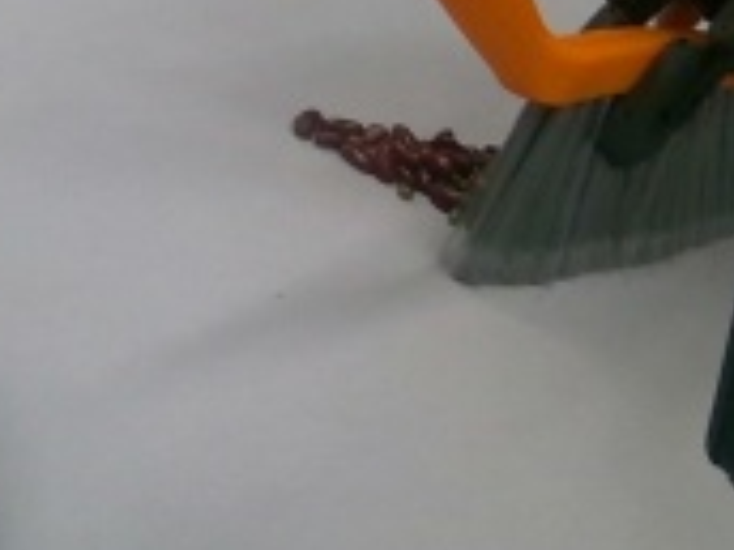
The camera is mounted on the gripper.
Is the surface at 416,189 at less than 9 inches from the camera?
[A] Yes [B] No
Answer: [B] No
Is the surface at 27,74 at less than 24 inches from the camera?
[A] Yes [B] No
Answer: [A] Yes
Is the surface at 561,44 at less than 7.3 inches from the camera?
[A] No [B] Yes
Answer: [A] No
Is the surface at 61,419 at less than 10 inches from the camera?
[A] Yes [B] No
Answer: [A] Yes
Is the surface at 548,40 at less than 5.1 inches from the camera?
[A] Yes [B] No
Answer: [B] No
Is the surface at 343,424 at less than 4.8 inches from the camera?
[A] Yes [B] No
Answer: [B] No
